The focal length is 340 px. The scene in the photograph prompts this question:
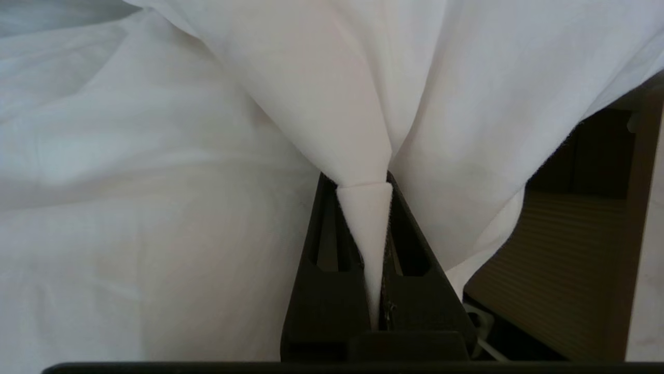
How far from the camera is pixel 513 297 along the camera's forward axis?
0.619m

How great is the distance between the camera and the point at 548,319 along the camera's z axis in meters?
0.538

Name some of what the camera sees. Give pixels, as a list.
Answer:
- duvet [312, 78]
